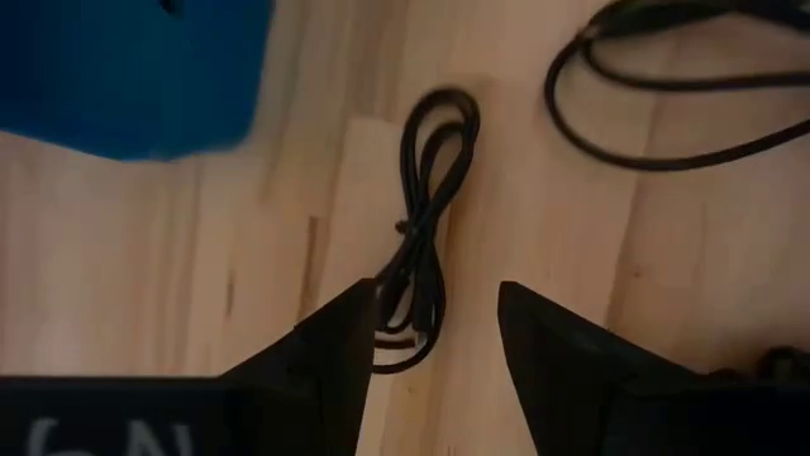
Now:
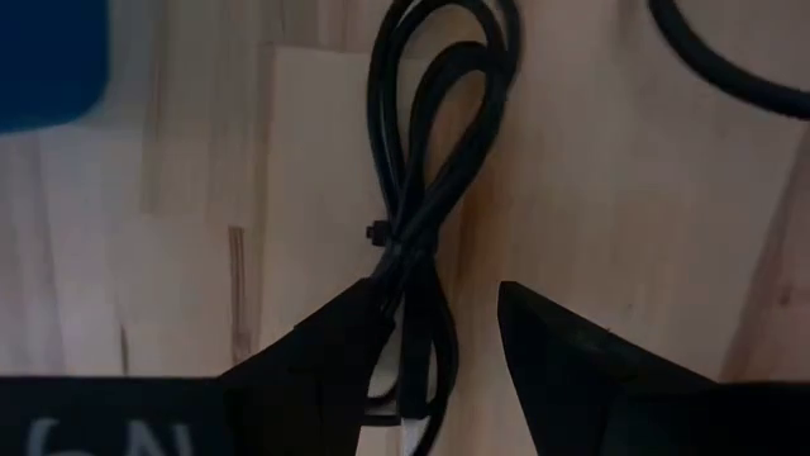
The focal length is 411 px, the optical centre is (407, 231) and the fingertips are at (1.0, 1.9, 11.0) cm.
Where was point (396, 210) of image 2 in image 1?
[413, 210]
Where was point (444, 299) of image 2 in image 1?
[439, 267]
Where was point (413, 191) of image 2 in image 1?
[422, 201]
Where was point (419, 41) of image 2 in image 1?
[428, 120]
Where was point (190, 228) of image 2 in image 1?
[285, 217]
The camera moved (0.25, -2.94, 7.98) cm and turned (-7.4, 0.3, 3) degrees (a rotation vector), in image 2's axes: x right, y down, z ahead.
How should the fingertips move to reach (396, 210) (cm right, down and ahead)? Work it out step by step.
Match in image 1: (413, 210)
Lens distortion: small
Corrected for the turn = (413, 210) rotated by (7.4, -0.3, -3) degrees = (408, 156)
Shift in y = 156 - 210 = -54 px
Pixels from centre = 156 - 231 = -75 px
Depth = (focal length × move down - pixels from centre × move ahead) / shift = (411 × (-2.94) - (-75) × 7.98) / (-54) = (-1208.34 - (-598.5)) / (-54) = -609.84 / (-54) = 11.3 cm
Right of the camera = (x - centre x) × depth / focal length = (396 - 407) × 11.3 / 411 = -0.3 cm
Down from the camera = (y - centre y) × depth / focal length = (210 - 231) × 11.3 / 411 = -0.6 cm
Offset = (right, down, depth) - fingertips = (-0.3, -0.6, 11.3) - (1.0, 1.9, 11.0) = (-1.3, -2.5, 0.3) cm
Would closing now pinch that exact spot? no
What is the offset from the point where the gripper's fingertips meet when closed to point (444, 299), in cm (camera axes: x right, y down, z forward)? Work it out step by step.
Match in image 1: (439, 267)
Lens distortion: small
Corrected for the turn = (439, 267) rotated by (7.4, -0.3, -3) degrees = (437, 212)
Shift in y = 212 - 299 = -87 px
Pixels from centre = 212 - 231 = -19 px
Depth = (focal length × move down - pixels from centre × move ahead) / shift = (411 × (-2.94) - (-19) × 7.98) / (-87) = (-1208.34 - (-151.62)) / (-87) = -1056.72 / (-87) = 12.1 cm
Right of the camera = (x - centre x) × depth / focal length = (444 - 407) × 12.1 / 411 = 1.1 cm
Down from the camera = (y - centre y) × depth / focal length = (299 - 231) × 12.1 / 411 = 2.0 cm
Offset = (right, down, depth) - fingertips = (1.1, 2.0, 12.1) - (1.0, 1.9, 11.0) = (0.1, 0.1, 1.1) cm
Would closing now pinch that exact spot? maybe
